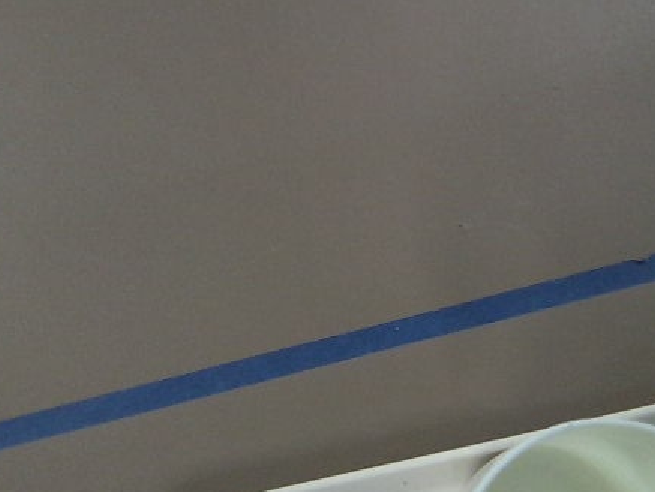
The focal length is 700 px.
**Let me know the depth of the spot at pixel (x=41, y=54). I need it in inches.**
about 11.7 in

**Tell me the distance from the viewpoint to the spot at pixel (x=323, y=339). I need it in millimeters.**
about 258 mm

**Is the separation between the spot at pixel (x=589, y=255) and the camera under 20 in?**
yes

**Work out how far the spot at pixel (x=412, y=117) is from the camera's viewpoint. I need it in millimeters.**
about 278 mm

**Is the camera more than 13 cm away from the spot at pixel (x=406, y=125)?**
yes

